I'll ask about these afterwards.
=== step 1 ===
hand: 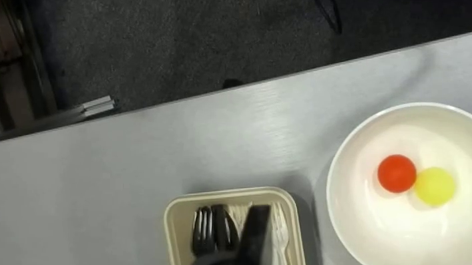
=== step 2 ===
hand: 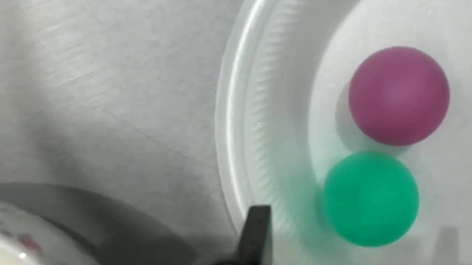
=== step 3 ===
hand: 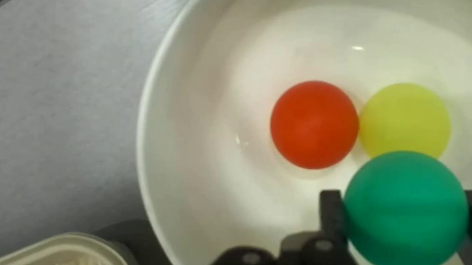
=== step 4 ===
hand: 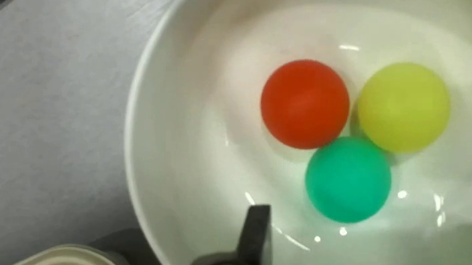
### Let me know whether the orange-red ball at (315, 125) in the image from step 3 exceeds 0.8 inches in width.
yep

